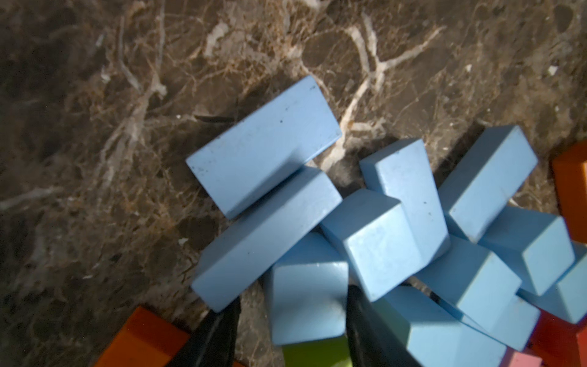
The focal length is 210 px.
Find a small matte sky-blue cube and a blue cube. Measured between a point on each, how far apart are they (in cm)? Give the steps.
Small matte sky-blue cube: pixel (266, 232), depth ~ 7.5 cm
Blue cube: pixel (243, 163), depth ~ 8.3 cm
Offset across the image ~ 2.6 cm
Depth offset = 8.3 - 7.5 = 0.8 cm
Total distance = sqrt(offset across the image**2 + depth offset**2) = sqrt(2.6**2 + 0.8**2) = 2.7 cm
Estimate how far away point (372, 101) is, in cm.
10.9
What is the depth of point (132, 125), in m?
0.086
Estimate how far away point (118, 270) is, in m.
0.091
